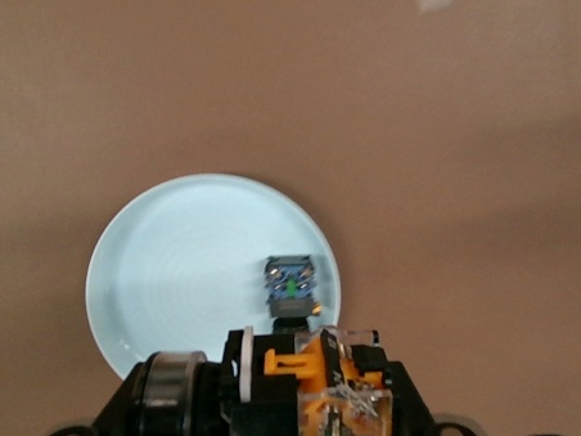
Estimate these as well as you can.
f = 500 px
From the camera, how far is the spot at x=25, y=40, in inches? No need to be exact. 14 inches.
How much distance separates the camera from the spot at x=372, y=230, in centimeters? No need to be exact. 38 centimeters.
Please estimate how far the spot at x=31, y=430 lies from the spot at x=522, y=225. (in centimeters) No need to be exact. 42 centimeters.
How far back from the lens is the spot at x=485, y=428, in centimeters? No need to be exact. 42 centimeters.
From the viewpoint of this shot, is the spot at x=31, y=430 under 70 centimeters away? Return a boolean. True
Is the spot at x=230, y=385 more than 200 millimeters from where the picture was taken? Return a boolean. False
